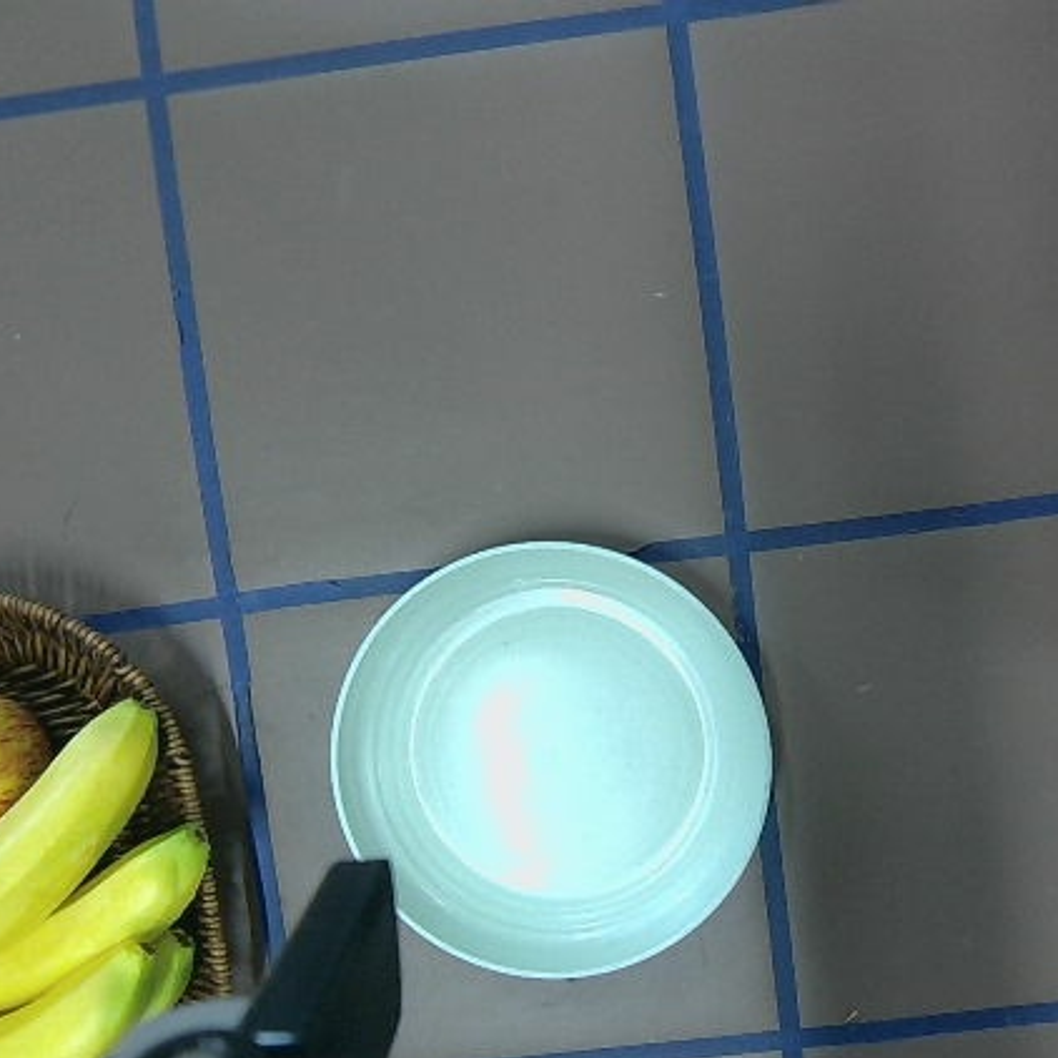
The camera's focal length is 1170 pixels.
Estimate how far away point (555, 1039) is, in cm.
55.6
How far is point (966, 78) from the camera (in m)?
0.513
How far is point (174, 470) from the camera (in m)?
0.537
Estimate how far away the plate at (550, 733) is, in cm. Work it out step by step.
Real span: about 19.5 cm
Opposite edges: (395, 604), (705, 915)
Span in pixels = sqrt((705 - 395)^2 + (915 - 604)^2) = 439 px
Distance from the camera = focal length * real span / span in pixels = 1170 * 19.5 / 439 = 52.0 cm
